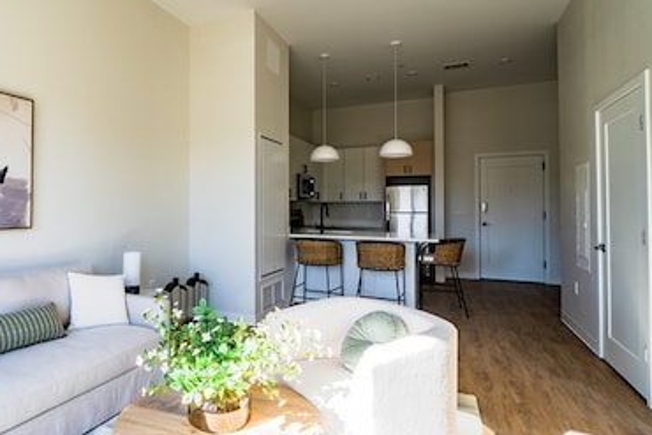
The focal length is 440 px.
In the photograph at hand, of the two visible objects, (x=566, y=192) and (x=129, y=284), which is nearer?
(x=129, y=284)

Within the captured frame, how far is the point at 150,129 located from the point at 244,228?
1.36 m

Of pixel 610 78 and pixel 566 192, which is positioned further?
pixel 566 192

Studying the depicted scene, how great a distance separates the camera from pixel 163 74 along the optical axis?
166 inches

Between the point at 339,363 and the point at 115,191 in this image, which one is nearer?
the point at 339,363

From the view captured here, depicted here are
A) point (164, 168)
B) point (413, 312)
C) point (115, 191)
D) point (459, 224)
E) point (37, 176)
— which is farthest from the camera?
point (459, 224)

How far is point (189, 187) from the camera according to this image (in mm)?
4635

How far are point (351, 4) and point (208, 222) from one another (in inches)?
104

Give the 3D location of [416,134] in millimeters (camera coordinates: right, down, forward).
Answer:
(1462, -1455, 8239)

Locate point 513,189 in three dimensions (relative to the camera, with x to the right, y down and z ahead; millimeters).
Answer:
(2905, -457, 7987)

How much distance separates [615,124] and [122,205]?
392cm

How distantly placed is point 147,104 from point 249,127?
1.05 meters

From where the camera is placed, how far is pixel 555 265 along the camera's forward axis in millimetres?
7883

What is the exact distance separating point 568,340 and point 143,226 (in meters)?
4.08

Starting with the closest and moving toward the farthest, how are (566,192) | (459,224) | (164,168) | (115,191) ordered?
(115,191)
(164,168)
(566,192)
(459,224)

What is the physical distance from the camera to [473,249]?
8.16 m

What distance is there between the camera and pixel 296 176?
777 centimetres

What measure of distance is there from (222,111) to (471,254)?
209 inches

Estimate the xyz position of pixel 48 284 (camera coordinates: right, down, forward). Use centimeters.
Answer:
(-180, 43, 251)

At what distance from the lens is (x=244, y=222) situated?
14.7ft

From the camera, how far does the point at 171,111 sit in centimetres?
436

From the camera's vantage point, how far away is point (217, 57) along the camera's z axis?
15.1ft

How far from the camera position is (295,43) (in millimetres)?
5418
